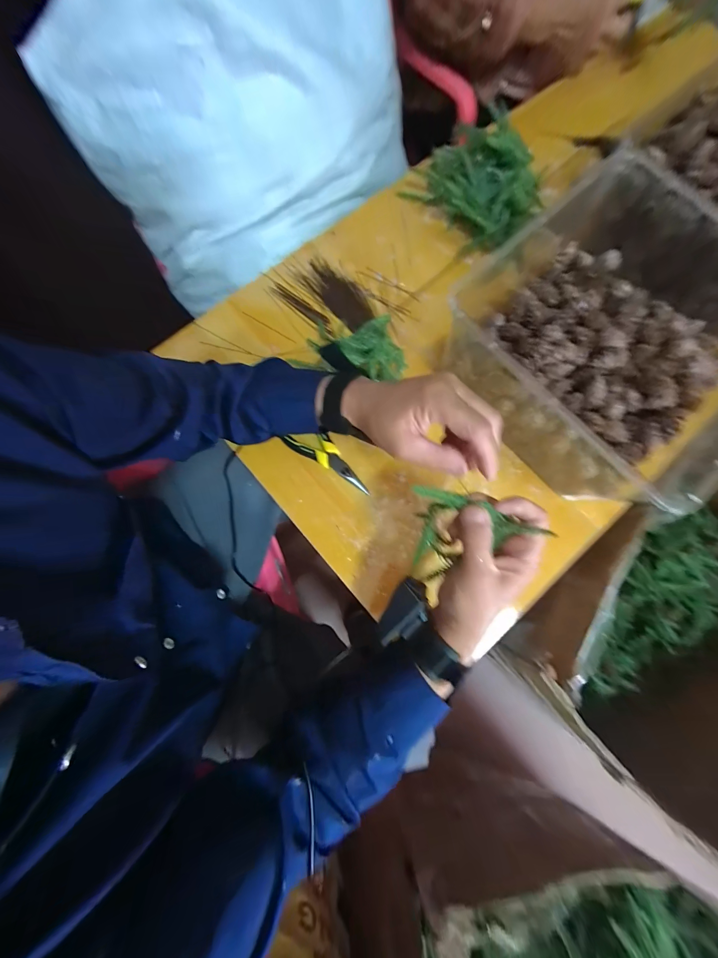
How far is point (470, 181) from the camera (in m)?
0.428
